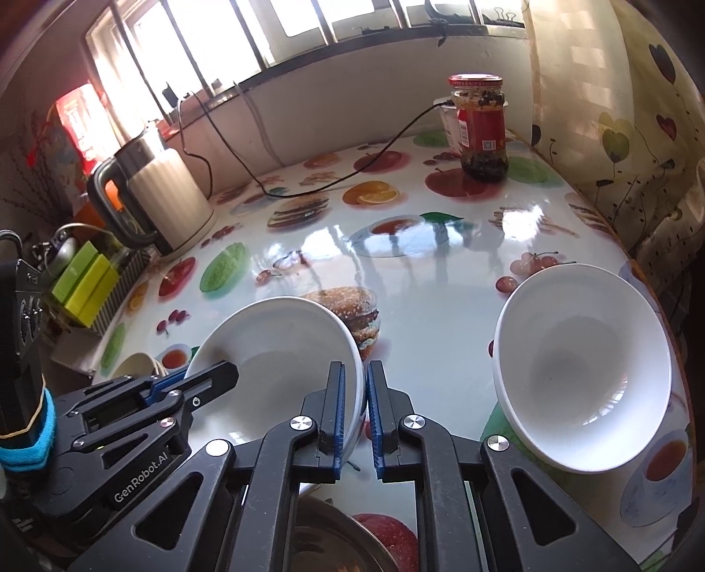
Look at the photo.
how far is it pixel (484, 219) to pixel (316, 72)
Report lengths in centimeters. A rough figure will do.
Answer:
About 41 centimeters
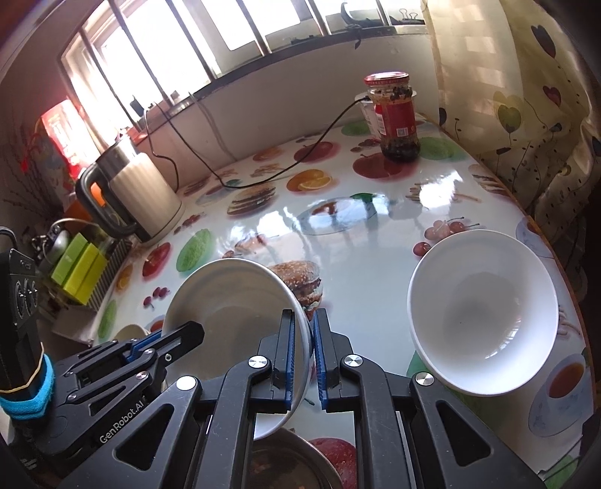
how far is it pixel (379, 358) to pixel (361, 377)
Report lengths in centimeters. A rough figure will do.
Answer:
About 11 centimeters
